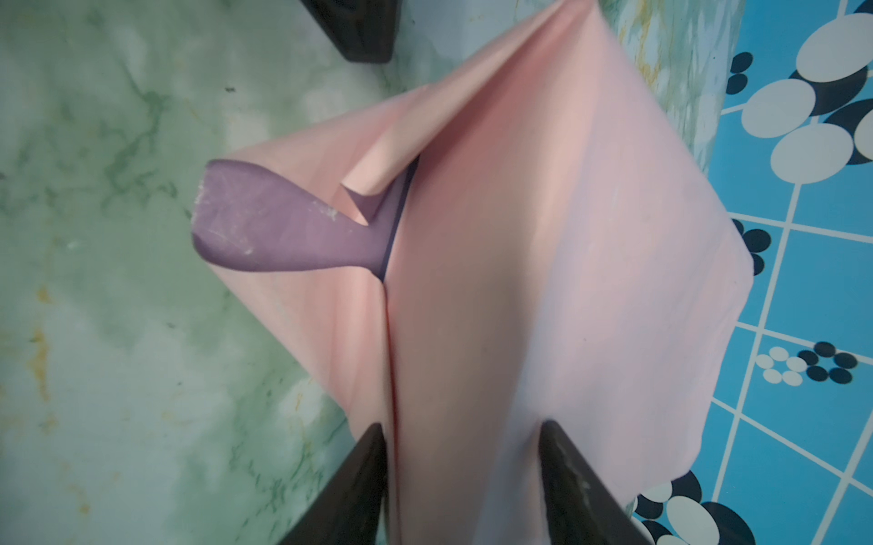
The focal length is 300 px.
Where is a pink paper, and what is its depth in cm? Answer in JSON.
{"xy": [534, 222], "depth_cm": 7.1}
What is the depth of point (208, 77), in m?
0.089
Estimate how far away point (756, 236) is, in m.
0.342
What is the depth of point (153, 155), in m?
0.085
